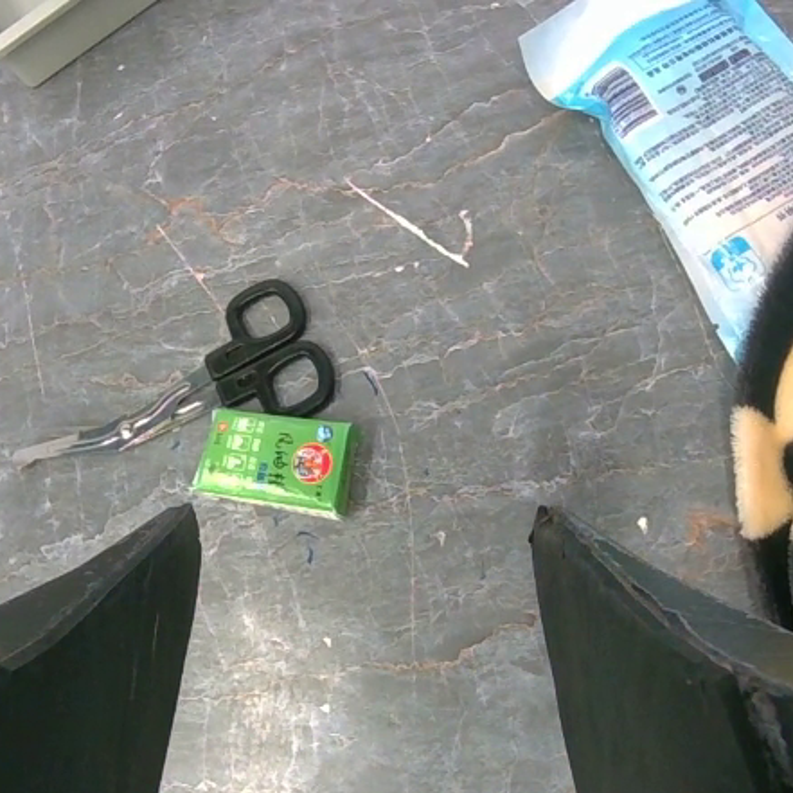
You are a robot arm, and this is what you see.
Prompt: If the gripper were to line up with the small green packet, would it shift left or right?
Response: left

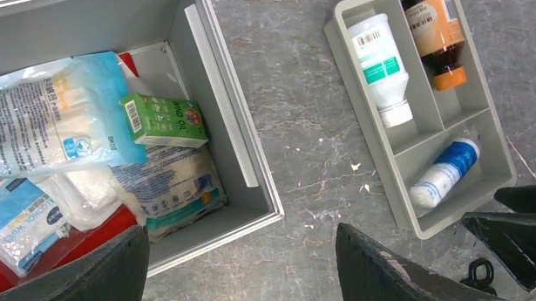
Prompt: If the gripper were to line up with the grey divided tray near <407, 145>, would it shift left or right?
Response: right

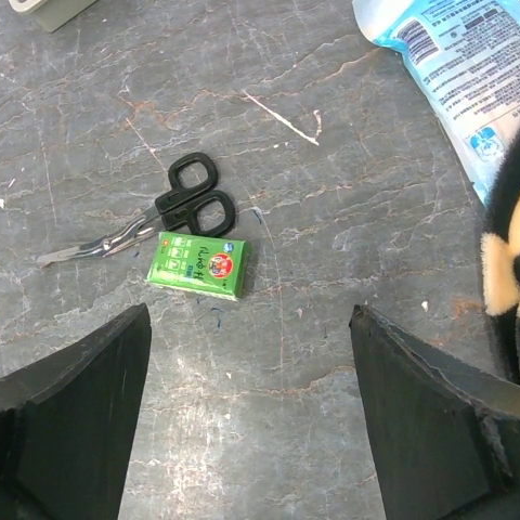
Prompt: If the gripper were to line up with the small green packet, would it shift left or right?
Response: left

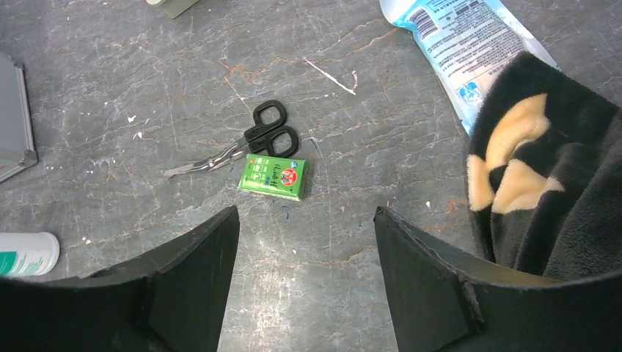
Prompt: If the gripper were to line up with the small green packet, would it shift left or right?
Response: left

